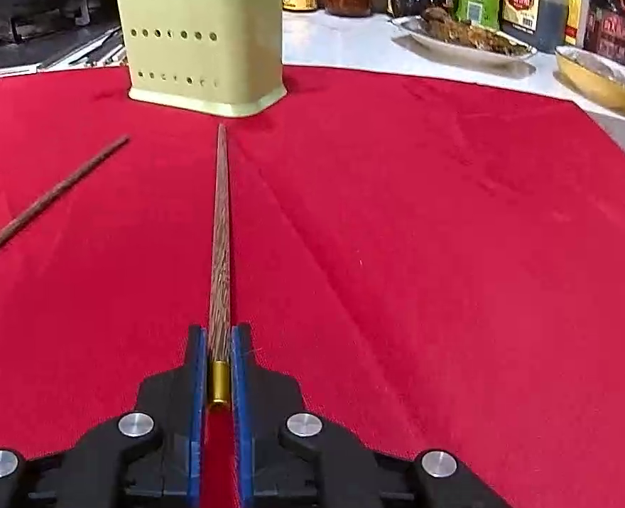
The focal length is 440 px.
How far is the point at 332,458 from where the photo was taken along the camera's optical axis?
70mm

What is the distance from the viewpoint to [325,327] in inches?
7.29

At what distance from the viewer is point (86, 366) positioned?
0.512 feet

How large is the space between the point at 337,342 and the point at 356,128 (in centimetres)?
20.1

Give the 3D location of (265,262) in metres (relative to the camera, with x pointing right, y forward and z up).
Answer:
(-0.023, 0.212, -0.004)

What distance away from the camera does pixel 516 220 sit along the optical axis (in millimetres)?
254

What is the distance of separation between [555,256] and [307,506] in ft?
0.73

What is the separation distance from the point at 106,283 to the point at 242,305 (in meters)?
0.07

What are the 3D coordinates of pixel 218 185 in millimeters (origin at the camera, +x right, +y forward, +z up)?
(-55, 253, 40)

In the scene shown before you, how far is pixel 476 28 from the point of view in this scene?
0.57m

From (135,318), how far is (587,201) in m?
0.31

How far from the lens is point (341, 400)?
159 mm

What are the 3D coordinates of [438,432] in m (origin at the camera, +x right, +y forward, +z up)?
(0.050, 0.150, -0.066)

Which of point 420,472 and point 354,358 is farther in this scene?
point 354,358

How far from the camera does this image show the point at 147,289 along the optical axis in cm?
19.2

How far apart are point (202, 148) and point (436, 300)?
0.624ft

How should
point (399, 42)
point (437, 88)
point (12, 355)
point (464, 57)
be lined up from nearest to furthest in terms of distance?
point (12, 355), point (437, 88), point (464, 57), point (399, 42)

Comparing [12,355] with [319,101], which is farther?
[319,101]

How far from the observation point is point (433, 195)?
0.27 m

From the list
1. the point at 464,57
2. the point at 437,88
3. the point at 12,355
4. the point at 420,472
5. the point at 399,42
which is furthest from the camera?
the point at 399,42

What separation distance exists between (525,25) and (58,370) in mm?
875

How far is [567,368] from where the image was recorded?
0.17m

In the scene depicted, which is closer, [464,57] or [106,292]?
[106,292]
